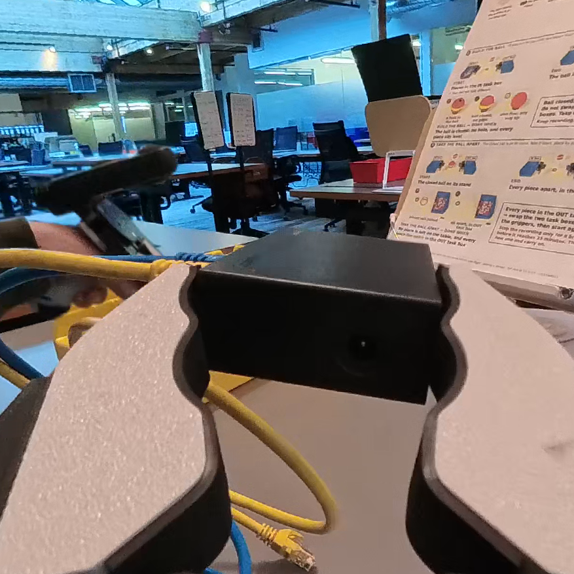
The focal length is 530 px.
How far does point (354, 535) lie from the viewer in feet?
1.13

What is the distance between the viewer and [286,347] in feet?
0.39

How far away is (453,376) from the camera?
9.3 cm

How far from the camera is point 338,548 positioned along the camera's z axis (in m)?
0.34

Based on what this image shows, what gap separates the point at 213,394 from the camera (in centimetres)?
23.7

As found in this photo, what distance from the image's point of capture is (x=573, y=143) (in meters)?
0.51

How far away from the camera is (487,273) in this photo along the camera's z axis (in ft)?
1.75

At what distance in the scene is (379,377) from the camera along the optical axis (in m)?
0.12

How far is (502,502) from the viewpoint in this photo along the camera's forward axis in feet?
0.22

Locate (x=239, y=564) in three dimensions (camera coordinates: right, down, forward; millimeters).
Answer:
(-28, 178, 332)
